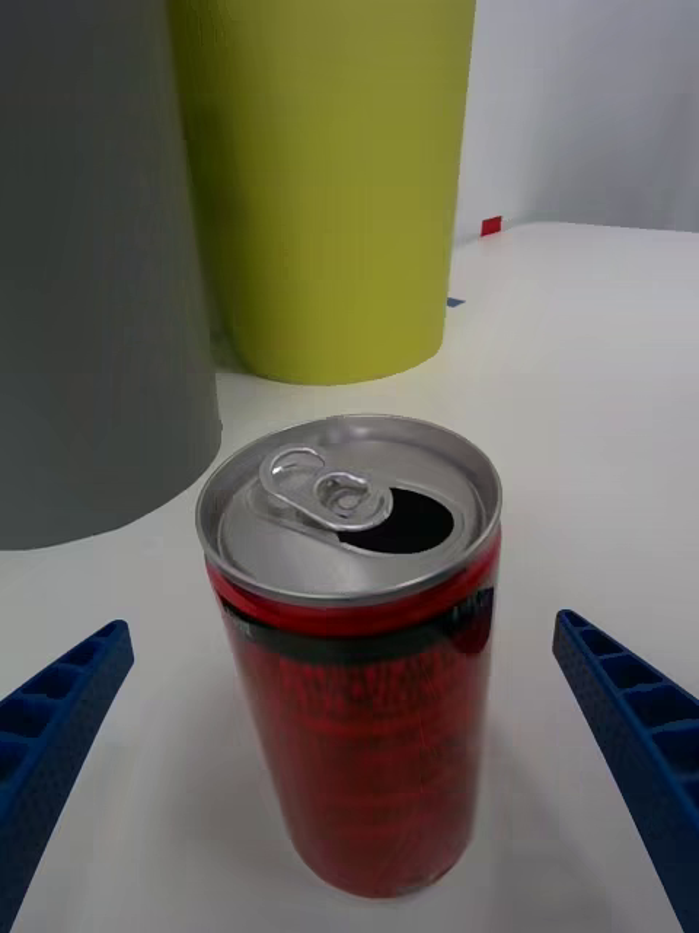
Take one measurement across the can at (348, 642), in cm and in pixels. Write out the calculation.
True size ≈ 10.9 cm
Edges: (348, 416), (348, 892)
Size in the image = 892 - 416 = 476 px
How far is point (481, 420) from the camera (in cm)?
32.4
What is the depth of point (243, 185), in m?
0.313
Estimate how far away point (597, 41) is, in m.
0.667
